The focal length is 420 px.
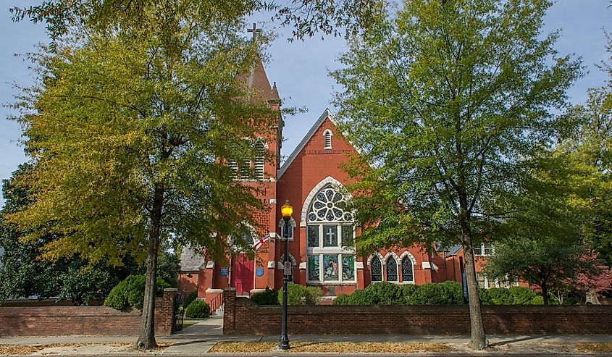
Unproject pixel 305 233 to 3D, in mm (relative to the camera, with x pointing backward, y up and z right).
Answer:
(-29422, -3816, -50)

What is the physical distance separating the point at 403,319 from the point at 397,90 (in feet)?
26.7

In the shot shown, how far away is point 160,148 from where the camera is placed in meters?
12.9

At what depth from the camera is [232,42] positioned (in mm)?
14078

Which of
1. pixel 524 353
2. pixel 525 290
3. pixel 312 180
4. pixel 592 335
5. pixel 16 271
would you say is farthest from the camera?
pixel 312 180

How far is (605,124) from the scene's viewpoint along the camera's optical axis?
2472cm

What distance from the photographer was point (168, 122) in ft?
37.8

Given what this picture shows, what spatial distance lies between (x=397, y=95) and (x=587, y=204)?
1350 centimetres

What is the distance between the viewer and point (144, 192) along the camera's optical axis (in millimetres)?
12102

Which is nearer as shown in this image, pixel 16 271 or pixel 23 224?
pixel 23 224

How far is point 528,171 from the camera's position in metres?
12.9

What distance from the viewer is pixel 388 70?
13.6m

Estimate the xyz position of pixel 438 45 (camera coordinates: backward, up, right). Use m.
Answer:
(-12.63, 3.95, 3.95)

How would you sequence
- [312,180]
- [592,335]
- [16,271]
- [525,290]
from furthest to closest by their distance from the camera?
[312,180] → [525,290] → [16,271] → [592,335]

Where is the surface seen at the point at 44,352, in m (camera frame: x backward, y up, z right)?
(-12.54, -5.14, -7.73)

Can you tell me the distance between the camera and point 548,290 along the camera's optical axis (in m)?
24.6

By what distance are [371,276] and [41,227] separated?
19682mm

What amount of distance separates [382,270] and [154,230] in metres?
19.1

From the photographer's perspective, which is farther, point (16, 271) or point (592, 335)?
point (16, 271)

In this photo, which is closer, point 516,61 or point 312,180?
point 516,61

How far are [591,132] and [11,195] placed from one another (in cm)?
3026

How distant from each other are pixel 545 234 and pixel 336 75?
8355 millimetres

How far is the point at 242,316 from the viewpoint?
1555cm
